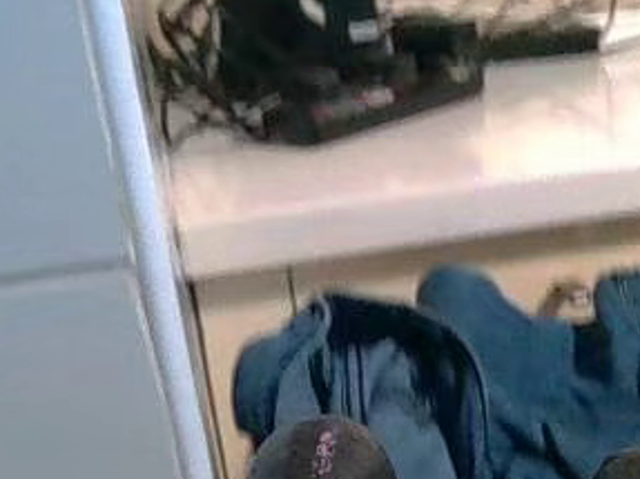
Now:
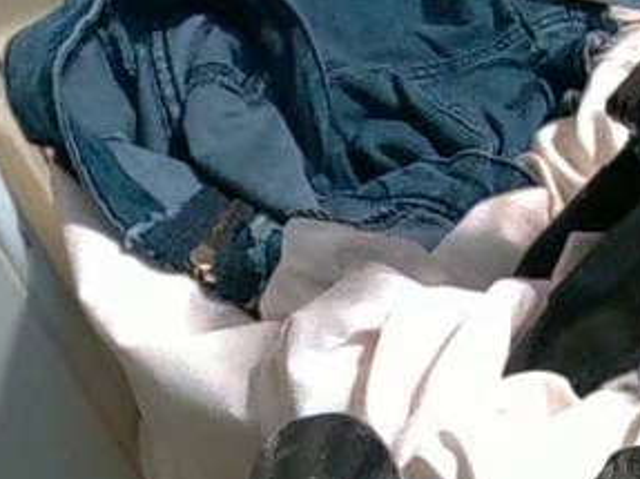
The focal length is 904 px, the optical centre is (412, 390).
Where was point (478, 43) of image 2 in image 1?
[621, 404]
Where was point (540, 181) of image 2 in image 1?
out of view
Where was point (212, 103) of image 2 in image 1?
[389, 421]
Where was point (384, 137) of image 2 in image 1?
[530, 474]
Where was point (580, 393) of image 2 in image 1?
out of view
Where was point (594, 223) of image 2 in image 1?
out of view
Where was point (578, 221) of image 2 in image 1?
out of view
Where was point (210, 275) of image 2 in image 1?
out of view
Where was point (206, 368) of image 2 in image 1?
out of view
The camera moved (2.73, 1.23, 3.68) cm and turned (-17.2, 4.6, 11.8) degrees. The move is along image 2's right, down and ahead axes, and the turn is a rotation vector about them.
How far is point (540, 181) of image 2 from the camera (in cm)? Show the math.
Same point in image 1: out of view, so can't triangulate
Depth by eye ~ 33.7 cm
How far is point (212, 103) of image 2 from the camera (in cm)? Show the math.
Same point in image 1: (389, 421)
Lens distortion: small
With the camera's turn undone = (389, 421) rotated by (17.2, -4.6, -11.8) degrees = (292, 157)
Disparity in x = 292 - 212 = 80 px
Pixels from centre = 292 - 412 = -120 px
Depth = (focal length * move right - pixels from centre * move ahead) / disparity = (904 * 2.73 - (-120) * 3.68) / 80 = (2467.92 - (-441.6)) / 80 = 2909.52 / 80 = 36.4 cm
